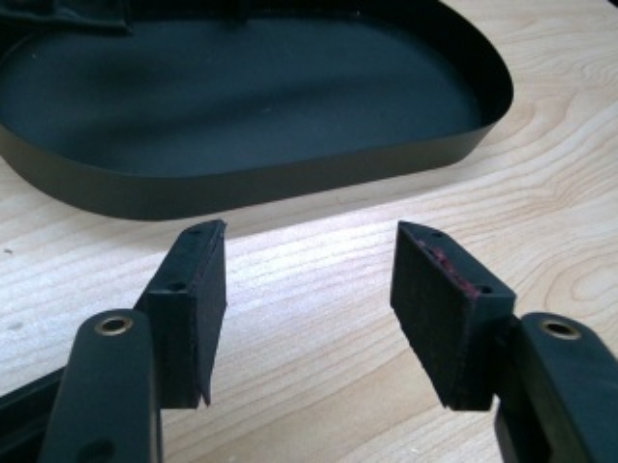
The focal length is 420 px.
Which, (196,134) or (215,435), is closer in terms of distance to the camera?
(215,435)

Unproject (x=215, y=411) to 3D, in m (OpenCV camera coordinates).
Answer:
(-0.032, 0.062, 0.140)

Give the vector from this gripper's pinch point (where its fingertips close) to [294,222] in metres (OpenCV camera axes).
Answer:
(-0.006, -0.012, 0.082)

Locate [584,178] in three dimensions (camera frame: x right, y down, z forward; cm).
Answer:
(17.7, -3.5, 28.7)

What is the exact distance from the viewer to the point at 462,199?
0.790 ft

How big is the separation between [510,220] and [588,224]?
0.056 m

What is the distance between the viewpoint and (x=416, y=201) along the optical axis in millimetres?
228

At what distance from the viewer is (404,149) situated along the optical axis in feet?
0.683

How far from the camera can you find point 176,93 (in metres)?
0.217

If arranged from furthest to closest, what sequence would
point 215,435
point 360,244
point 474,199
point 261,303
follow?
point 474,199, point 360,244, point 261,303, point 215,435

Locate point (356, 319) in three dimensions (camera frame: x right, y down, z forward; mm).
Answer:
(19, 37, 178)

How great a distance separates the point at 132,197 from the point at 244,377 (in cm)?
8.0

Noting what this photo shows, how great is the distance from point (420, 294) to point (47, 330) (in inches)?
4.90

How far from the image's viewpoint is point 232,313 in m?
0.162

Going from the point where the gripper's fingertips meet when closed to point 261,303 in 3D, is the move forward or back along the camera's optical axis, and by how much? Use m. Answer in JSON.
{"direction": "forward", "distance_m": 0.054}

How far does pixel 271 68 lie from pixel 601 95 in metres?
0.284

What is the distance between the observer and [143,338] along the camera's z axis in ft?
0.204

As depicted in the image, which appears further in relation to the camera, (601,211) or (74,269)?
(601,211)

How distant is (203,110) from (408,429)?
0.175 m

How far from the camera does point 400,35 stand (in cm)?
31.5

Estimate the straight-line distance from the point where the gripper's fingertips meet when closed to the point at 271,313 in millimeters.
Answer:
60

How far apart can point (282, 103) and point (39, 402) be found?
206 mm

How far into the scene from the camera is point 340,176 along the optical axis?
20.5 cm

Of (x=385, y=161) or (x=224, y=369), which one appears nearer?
(x=224, y=369)

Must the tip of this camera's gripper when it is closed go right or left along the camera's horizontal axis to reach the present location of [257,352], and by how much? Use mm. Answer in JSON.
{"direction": "left", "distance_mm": 19}

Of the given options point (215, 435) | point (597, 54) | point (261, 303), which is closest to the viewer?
point (215, 435)

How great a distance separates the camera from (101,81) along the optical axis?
0.206 metres
